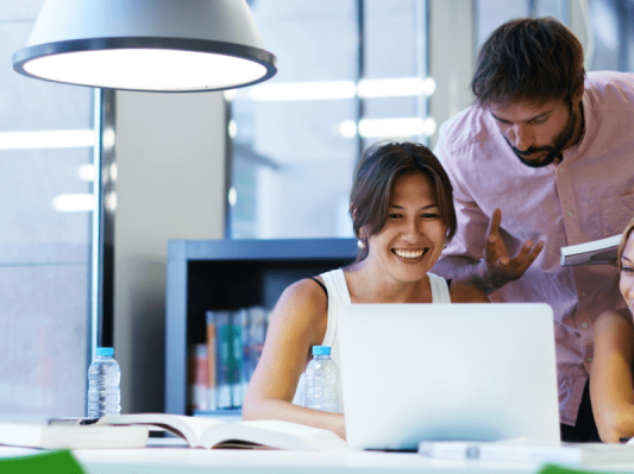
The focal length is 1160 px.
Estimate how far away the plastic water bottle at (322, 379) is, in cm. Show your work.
Opposite edges: (323, 345), (323, 411)
Physical span ≈ 13.1 cm
Span in pixels = 411 − 345 = 66 px
Depth = focal length × physical span / span in pixels = 1160 × 13.1 / 66 = 230.2 cm
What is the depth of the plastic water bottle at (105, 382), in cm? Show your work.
Opposite edges: (103, 346), (103, 417)
Physical span ≈ 17.7 cm
Span in pixels = 417 − 346 = 71 px
Depth = focal length × physical span / span in pixels = 1160 × 17.7 / 71 = 289.2 cm
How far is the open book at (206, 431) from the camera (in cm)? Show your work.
Opposite edges: (95, 423), (341, 437)
Physical span ≈ 35.0 cm
Span in pixels = √((341 − 95)² + (437 − 423)²) = 246 px
Depth = focal length × physical span / span in pixels = 1160 × 35.0 / 246 = 165.0 cm
